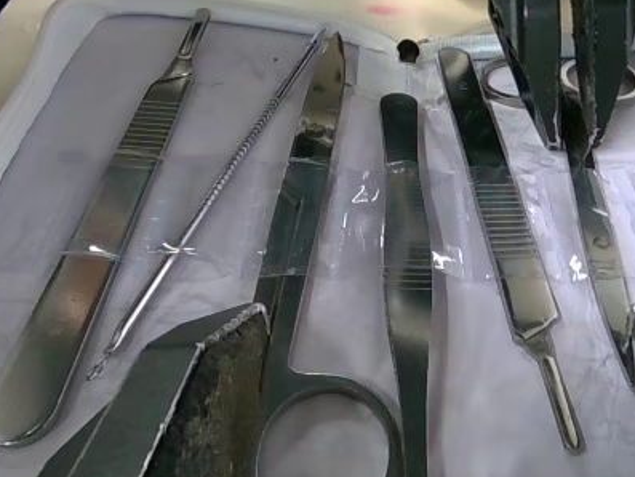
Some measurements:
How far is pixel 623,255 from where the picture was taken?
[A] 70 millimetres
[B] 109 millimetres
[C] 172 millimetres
[B] 109 millimetres
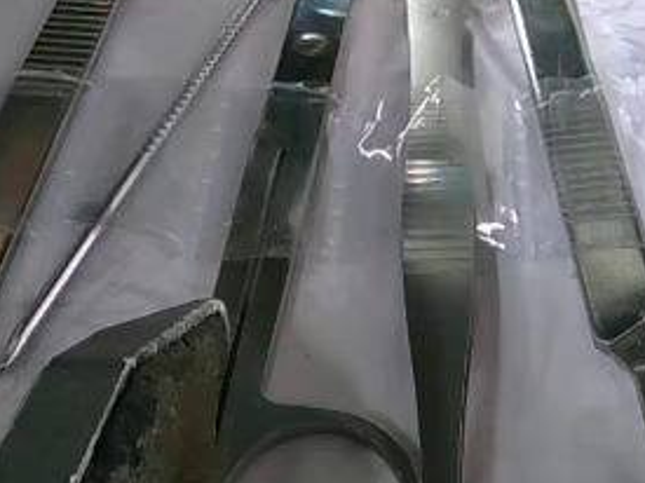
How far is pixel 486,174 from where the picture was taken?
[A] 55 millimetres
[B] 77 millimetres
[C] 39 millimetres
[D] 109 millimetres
[D] 109 millimetres
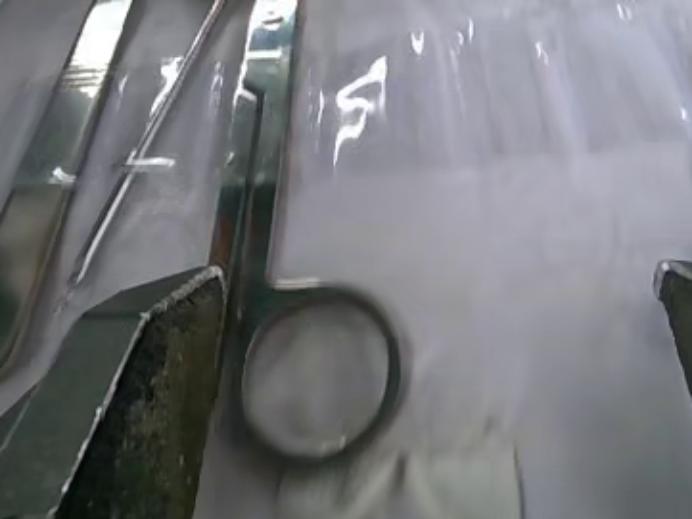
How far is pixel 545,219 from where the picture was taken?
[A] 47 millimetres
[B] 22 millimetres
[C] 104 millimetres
[C] 104 millimetres
